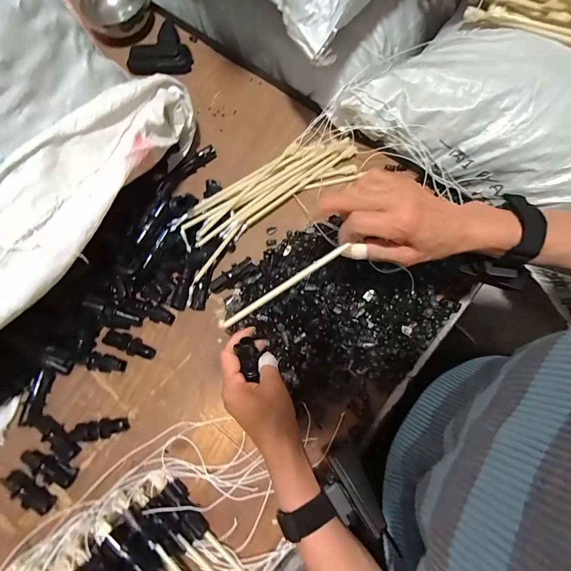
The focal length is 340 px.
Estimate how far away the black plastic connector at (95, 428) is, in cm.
41.5
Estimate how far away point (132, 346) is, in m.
0.440
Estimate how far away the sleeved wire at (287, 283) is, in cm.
33.7
